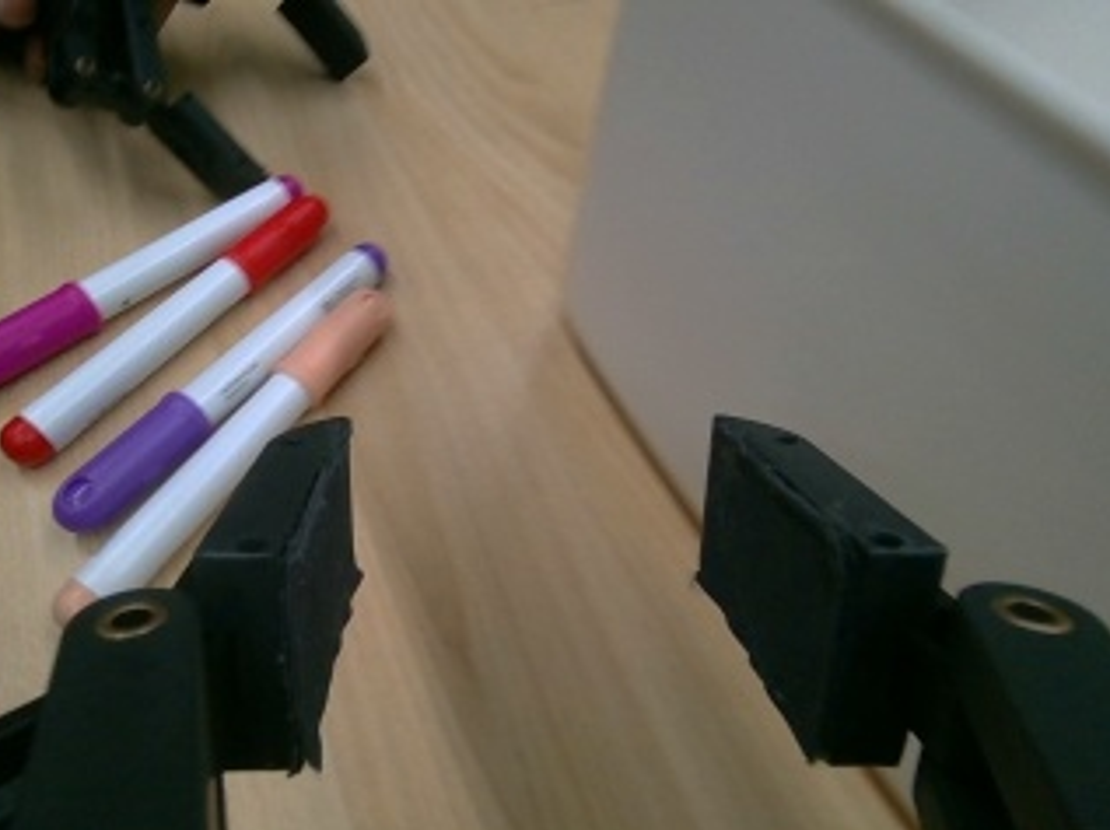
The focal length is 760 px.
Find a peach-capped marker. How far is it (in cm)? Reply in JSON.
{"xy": [134, 555], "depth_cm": 19.5}
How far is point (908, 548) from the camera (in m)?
0.067
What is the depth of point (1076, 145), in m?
0.096
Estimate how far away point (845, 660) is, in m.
0.071
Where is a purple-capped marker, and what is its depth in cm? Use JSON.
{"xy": [138, 460], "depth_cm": 20.9}
